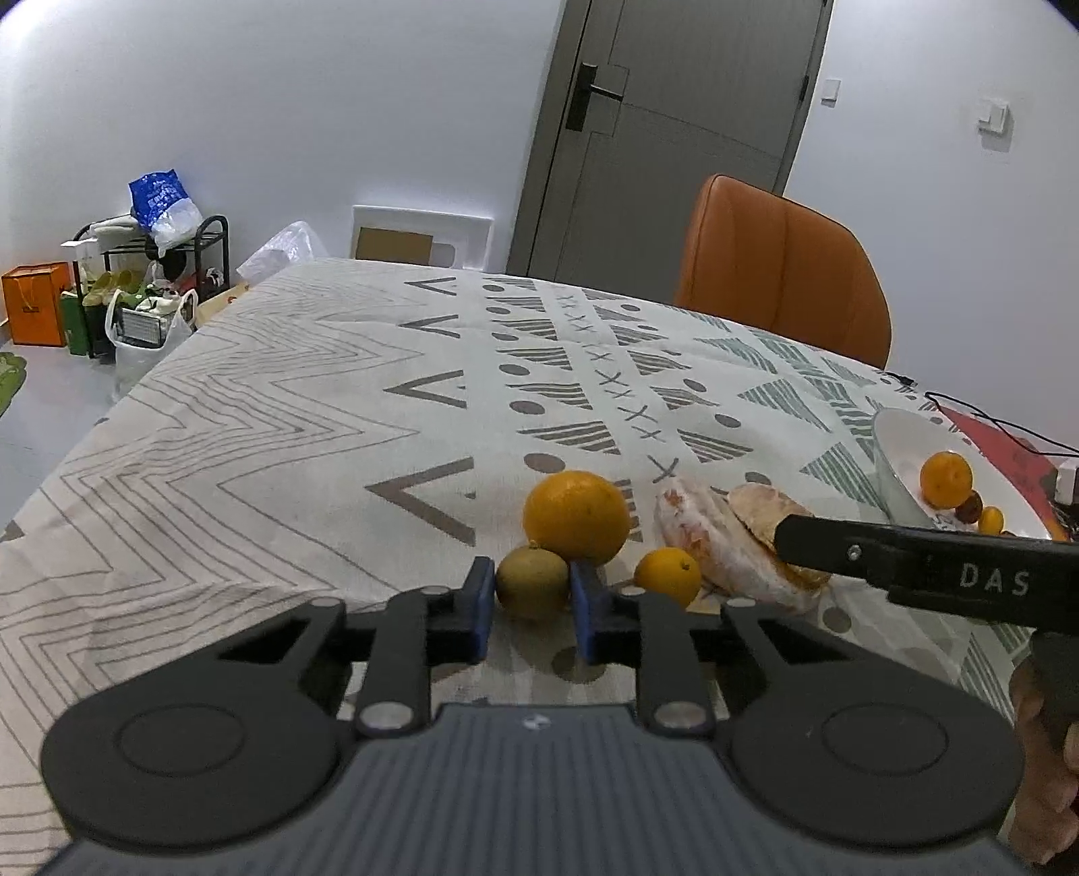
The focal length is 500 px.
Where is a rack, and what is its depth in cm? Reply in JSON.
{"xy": [224, 249], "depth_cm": 140.2}
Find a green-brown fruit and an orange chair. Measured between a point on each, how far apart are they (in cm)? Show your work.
Green-brown fruit: pixel (533, 579), depth ~ 14.3 cm
Orange chair: pixel (775, 269), depth ~ 72.7 cm
Offset across the image ~ 52.4 cm
Depth offset = 72.7 - 14.3 = 58.4 cm
Straight-line distance = sqrt(offset across the image**2 + depth offset**2) = sqrt(52.4**2 + 58.4**2) = 78.5 cm
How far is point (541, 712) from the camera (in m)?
0.060
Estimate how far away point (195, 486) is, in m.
0.173
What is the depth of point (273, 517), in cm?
17.2
